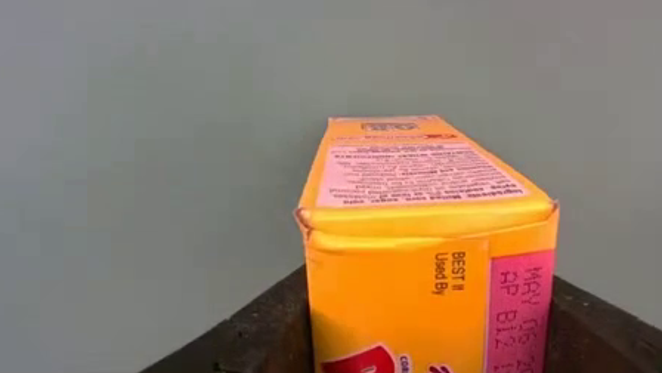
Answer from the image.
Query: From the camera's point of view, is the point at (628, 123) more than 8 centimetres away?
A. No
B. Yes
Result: B.
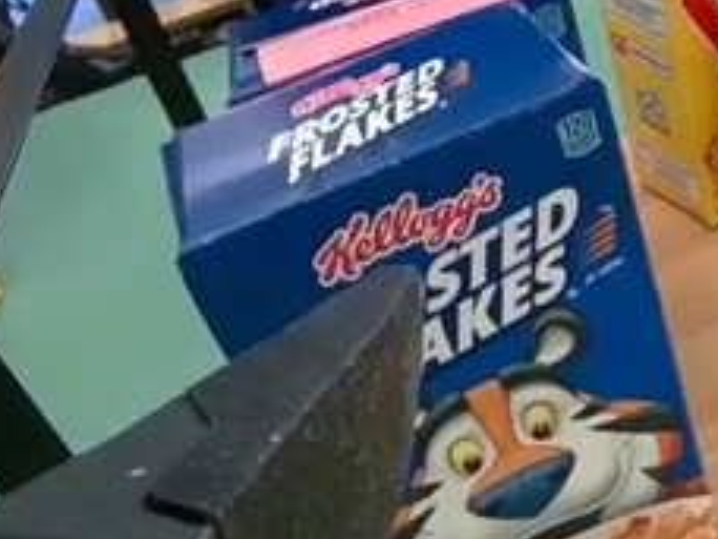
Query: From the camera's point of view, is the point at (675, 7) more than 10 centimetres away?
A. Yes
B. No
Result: A.
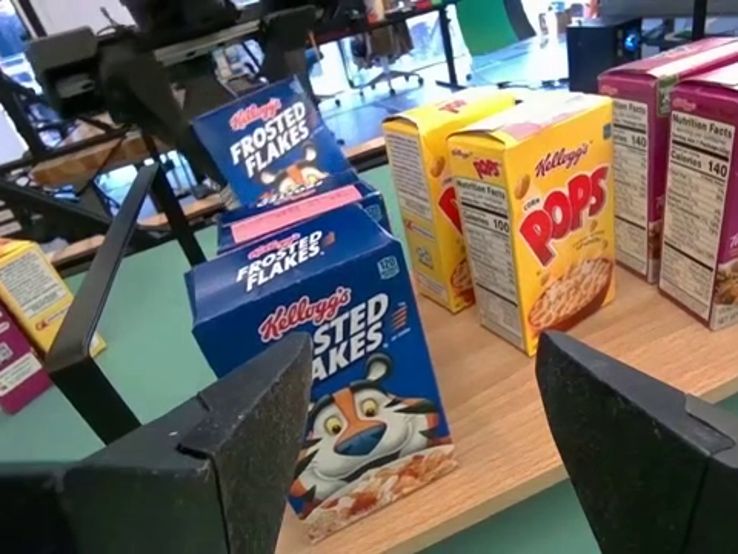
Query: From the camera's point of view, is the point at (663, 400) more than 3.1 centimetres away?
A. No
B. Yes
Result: B.
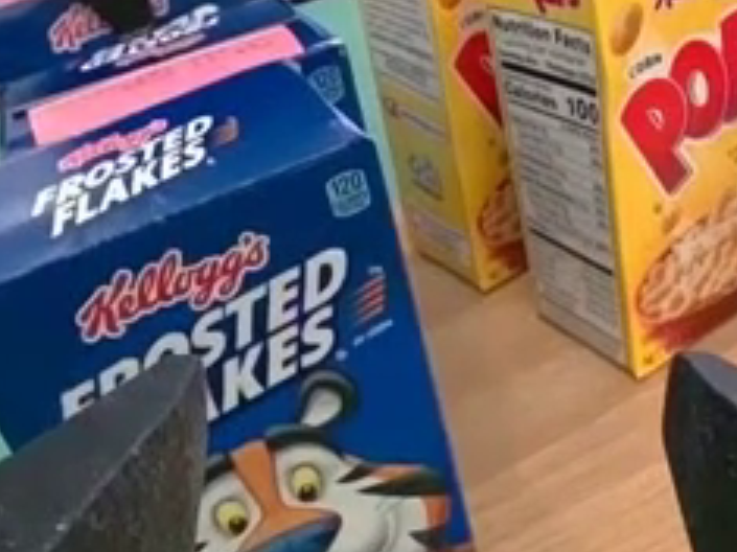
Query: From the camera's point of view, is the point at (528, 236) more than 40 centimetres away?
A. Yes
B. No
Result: B.
